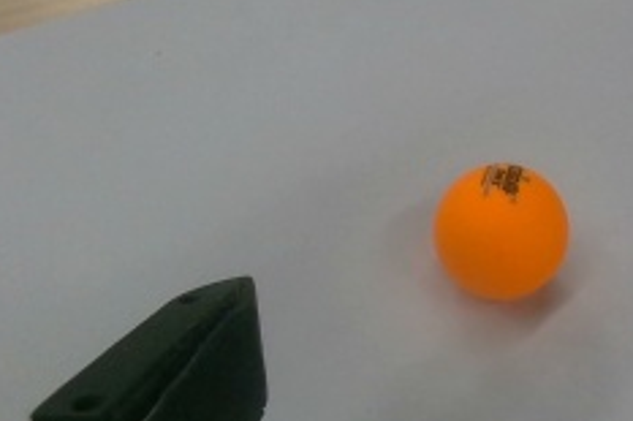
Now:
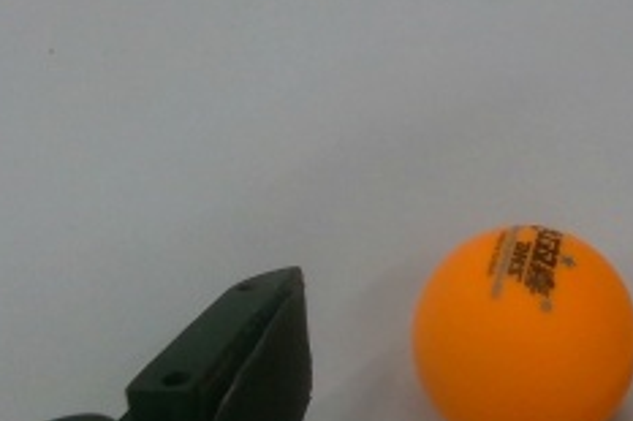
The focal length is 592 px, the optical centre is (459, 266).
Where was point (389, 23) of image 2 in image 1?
[403, 38]
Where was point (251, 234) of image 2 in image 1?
[315, 180]
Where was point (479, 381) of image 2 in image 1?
[475, 247]
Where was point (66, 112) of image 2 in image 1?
[173, 97]
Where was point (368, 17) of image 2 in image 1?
[387, 33]
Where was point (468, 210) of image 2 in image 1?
[463, 168]
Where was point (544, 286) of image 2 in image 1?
[513, 191]
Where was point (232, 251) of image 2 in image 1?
[303, 190]
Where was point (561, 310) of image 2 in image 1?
[522, 204]
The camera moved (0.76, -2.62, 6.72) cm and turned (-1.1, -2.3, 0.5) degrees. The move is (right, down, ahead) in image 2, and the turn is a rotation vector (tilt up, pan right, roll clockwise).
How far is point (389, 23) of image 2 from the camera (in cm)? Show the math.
In image 1: (403, 38)
Lens distortion: small
Without the rotation = (403, 38) rotated by (1.1, 2.3, -0.5) degrees = (425, 26)
Parallax in x = 425 - 389 = 36 px
Pixels from centre = 425 - 459 = -34 px
Depth = (focal length * move right - pixels from centre * move ahead) / parallax = (592 * 0.76 - (-34) * 6.72) / 36 = (449.92 - (-228.48)) / 36 = 678.4 / 36 = 18.8 cm
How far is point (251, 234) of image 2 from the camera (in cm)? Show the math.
In image 1: (315, 180)
Lens distortion: small
Without the rotation = (315, 180) rotated by (1.1, 2.3, -0.5) degrees = (339, 170)
Parallax in x = 339 - 251 = 88 px
Pixels from centre = 339 - 459 = -120 px
Depth = (focal length * move right - pixels from centre * move ahead) / parallax = (592 * 0.76 - (-120) * 6.72) / 88 = (449.92 - (-806.4)) / 88 = 1256.32 / 88 = 14.3 cm
